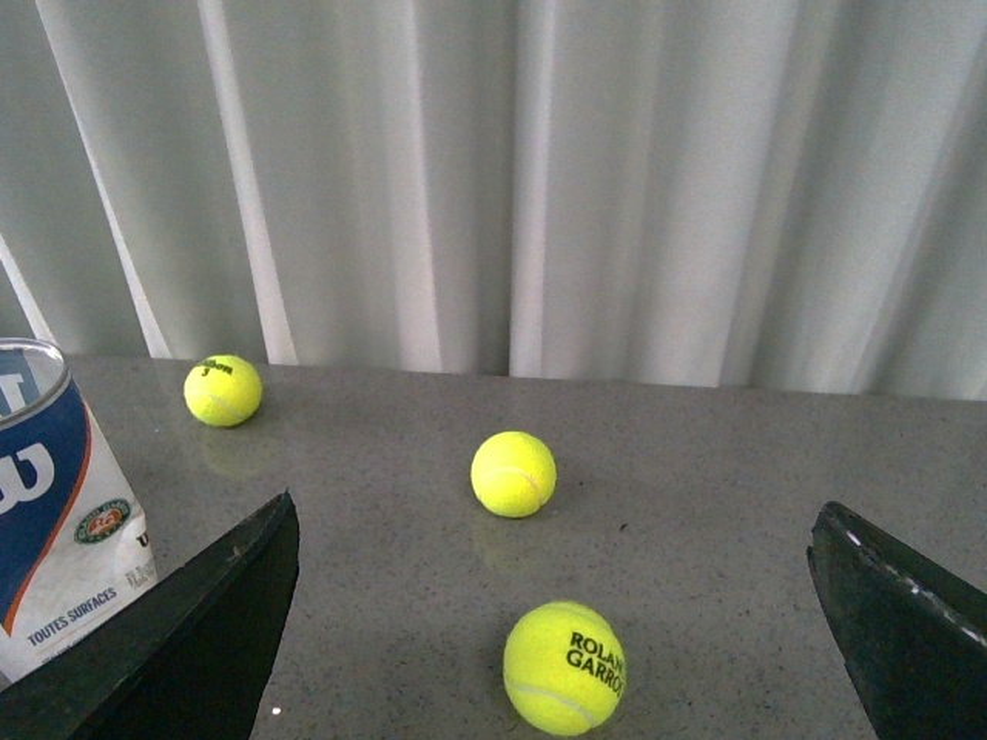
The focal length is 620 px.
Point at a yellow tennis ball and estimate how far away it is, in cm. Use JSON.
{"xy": [563, 654], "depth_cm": 31.8}
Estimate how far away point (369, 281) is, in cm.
67.7
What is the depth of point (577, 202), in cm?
58.7
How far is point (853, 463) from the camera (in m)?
0.564
